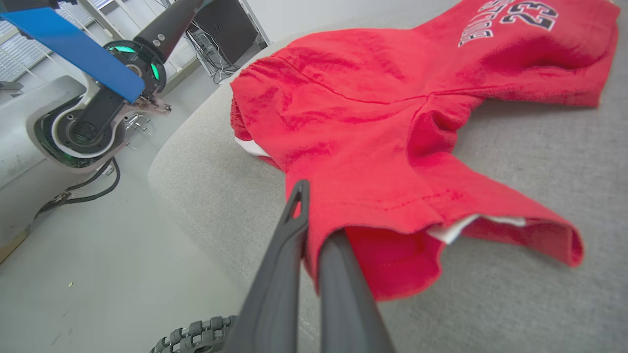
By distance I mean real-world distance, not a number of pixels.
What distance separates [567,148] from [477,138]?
4.8cm

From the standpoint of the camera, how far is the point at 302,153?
196mm

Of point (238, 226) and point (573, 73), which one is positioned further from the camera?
point (238, 226)

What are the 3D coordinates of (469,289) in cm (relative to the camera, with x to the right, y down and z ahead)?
(8.0, 6.0, 12.1)

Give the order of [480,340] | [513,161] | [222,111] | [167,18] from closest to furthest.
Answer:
[480,340]
[513,161]
[167,18]
[222,111]

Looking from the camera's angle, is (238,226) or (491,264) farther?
(238,226)

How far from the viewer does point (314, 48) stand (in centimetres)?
25.5

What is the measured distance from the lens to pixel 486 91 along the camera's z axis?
15.7cm

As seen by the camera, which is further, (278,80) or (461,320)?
(278,80)

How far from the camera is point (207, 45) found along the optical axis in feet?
5.794

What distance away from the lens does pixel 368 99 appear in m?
0.205

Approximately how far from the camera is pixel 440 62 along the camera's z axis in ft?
0.641

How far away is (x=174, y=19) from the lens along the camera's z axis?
187 mm

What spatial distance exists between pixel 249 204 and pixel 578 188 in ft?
0.792

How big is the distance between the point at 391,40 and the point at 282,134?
147 millimetres

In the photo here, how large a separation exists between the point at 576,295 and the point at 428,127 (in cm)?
11.1

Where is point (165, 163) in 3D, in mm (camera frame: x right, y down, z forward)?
(-253, -16, 407)

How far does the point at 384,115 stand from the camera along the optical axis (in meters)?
0.183

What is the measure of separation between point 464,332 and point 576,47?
0.187 m

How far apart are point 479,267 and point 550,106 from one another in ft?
0.397

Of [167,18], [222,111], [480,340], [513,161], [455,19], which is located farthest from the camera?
[222,111]

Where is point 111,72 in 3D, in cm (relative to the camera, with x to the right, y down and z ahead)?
(-13.4, -6.6, 15.5)

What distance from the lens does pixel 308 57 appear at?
255 millimetres
